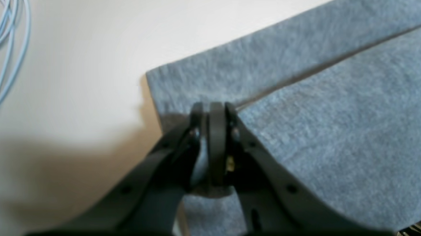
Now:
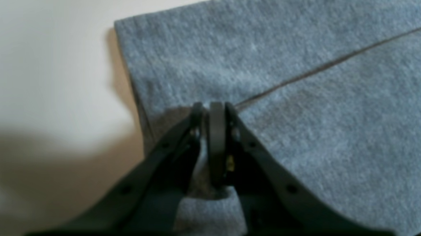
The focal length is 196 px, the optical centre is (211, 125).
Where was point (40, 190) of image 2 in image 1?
[103, 194]
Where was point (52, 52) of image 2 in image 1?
[105, 95]
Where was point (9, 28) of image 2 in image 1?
[74, 79]
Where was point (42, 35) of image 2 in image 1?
[97, 83]
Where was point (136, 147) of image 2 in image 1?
hidden
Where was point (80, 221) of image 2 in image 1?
on the gripper
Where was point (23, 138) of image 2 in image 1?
[89, 157]
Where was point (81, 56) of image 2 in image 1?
[126, 96]
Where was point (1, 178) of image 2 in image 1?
[75, 186]
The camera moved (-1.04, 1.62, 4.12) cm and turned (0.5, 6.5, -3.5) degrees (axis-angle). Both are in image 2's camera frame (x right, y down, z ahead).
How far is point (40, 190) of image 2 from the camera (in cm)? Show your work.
In image 1: (103, 194)
Lens distortion: small
Corrected for the turn = (103, 194) rotated by (-0.5, -6.5, 3.5) degrees = (67, 193)
Disparity in x = 67 - 40 = 27 px
Pixels from centre = 67 - 211 = -144 px
Depth = (focal length * move right - pixels from centre * move ahead) / disparity = (196 * (-1.04) - (-144) * 4.12) / 27 = (-203.84 - (-593.28)) / 27 = 389.44 / 27 = 14.4 cm
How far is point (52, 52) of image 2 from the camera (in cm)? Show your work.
In image 1: (105, 95)
Lens distortion: small
Corrected for the turn = (105, 95) rotated by (-0.5, -6.5, 3.5) degrees = (77, 87)
Disparity in y = 87 - 52 = 35 px
Pixels from centre = 87 - 125 = -38 px
Depth = (focal length * move down - pixels from centre * move ahead) / disparity = (196 * 1.62 - (-38) * 4.12) / 35 = (317.52 - (-156.56)) / 35 = 474.08 / 35 = 13.5 cm
